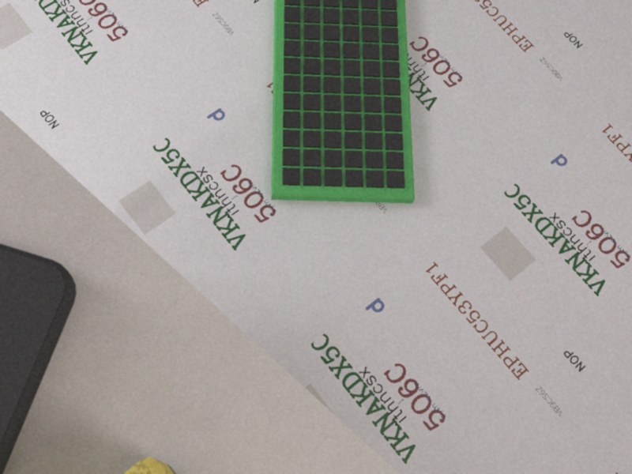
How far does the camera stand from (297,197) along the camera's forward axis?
69.7 centimetres

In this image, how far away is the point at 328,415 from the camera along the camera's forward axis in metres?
0.231

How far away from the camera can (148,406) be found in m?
0.228

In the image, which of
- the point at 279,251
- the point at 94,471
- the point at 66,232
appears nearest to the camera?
the point at 94,471

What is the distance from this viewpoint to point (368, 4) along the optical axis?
0.761m

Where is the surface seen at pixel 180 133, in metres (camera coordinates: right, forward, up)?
(-0.126, 0.719, 0.096)

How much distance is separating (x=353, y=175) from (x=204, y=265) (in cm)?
15.6

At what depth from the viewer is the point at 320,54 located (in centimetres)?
73.8

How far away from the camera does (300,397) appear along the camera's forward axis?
23.2 cm

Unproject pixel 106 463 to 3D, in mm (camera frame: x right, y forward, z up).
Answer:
(-60, 222, -65)

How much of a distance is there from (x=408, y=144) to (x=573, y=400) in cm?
27.0

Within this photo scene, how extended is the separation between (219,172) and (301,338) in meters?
0.171

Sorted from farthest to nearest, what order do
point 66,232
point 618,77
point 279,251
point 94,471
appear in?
point 618,77 → point 279,251 → point 66,232 → point 94,471

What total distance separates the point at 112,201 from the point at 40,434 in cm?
48.8

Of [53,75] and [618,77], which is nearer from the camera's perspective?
[53,75]

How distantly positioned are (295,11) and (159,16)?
5.24 inches

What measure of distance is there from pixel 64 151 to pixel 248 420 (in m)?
0.536

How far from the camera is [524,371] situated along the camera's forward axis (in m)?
0.672

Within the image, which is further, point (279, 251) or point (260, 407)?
point (279, 251)

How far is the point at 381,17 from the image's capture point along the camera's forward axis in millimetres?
757

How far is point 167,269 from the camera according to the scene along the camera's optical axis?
24.1 centimetres

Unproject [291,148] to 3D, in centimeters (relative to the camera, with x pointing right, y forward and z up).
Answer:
(-2.2, 70.8, 8.1)
